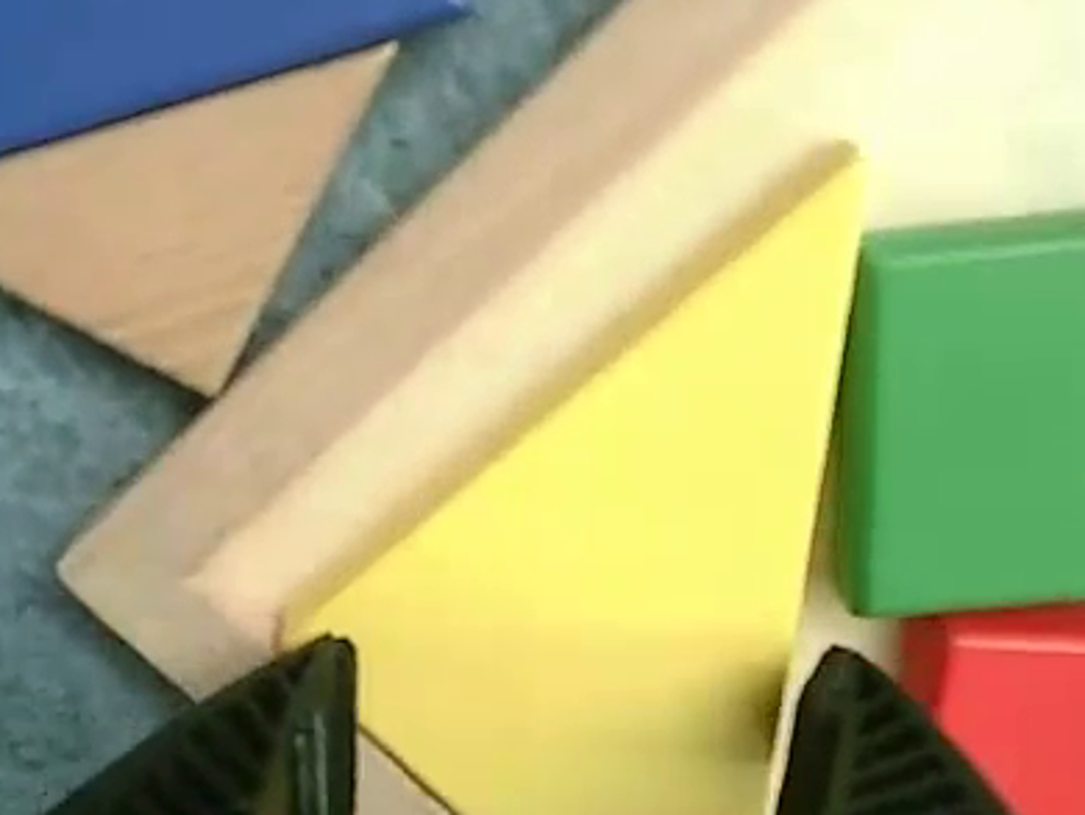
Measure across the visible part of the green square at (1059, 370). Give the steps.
Real size ≈ 3.5 cm
Endpoints: (1046, 216), (1079, 599)
Apparent size = √((1079 - 1046)² + (599 - 216)²) = 384 px
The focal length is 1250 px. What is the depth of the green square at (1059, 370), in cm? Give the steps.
Distance = focal length · real size / apparent size = 1250 · 3.5 / 384 = 11.4 cm
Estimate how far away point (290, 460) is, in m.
0.11
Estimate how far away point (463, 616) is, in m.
0.12
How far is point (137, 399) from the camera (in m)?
0.12
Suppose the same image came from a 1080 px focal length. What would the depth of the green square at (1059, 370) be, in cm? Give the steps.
Distance = focal length · real size / apparent size = 1080 · 3.5 / 384 = 9.8 cm
